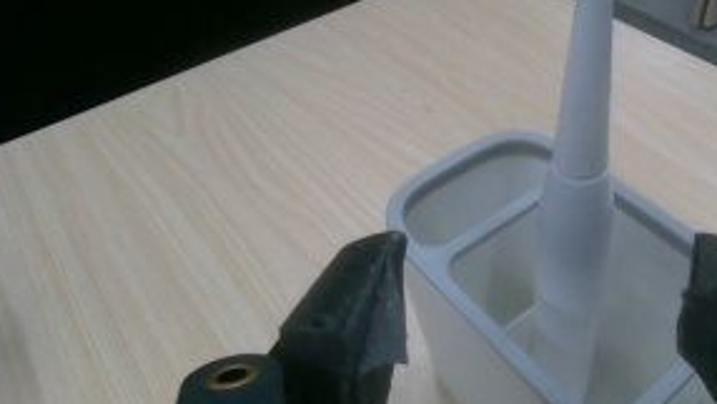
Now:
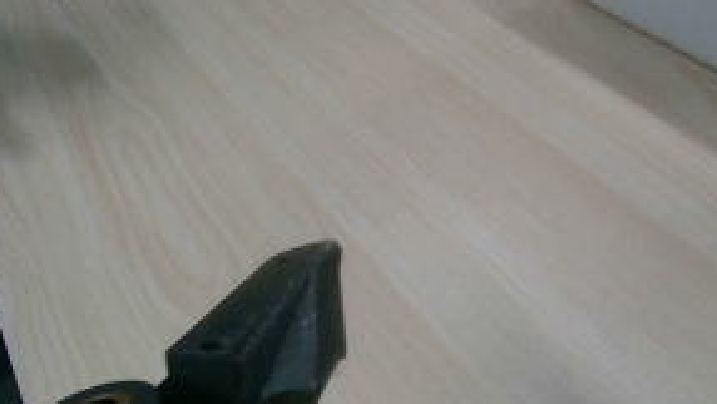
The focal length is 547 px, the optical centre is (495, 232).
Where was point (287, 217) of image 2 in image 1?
out of view
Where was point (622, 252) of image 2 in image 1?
out of view
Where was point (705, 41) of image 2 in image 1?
out of view
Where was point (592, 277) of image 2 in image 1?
out of view
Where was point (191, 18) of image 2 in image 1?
[63, 359]
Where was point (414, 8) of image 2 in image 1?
hidden
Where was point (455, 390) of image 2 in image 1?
out of view
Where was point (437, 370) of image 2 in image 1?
out of view
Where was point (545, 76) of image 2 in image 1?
out of view
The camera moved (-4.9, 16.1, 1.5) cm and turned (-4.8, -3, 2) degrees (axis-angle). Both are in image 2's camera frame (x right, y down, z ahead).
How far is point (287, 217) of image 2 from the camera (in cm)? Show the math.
Match in image 1: out of view, so can't triangulate
Depth by eye ≈ 20.1 cm
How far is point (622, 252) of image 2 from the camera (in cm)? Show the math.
Match in image 1: out of view, so can't triangulate
Depth by eye ≈ 17.9 cm
